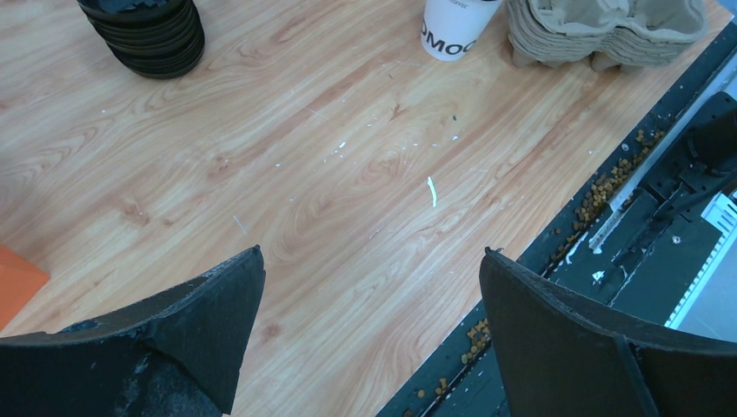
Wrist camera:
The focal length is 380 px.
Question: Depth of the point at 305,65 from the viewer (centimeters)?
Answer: The point at 305,65 sits about 42.3 centimetres away.

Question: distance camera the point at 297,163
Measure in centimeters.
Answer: Maybe 38.6 centimetres.

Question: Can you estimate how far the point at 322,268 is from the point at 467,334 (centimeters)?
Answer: It comes to 15.8 centimetres.

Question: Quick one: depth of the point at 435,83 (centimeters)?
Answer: 43.9 centimetres, roughly.

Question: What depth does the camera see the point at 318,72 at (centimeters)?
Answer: It's about 42.3 centimetres away.

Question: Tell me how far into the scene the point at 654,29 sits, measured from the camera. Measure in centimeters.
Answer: Roughly 45.0 centimetres.

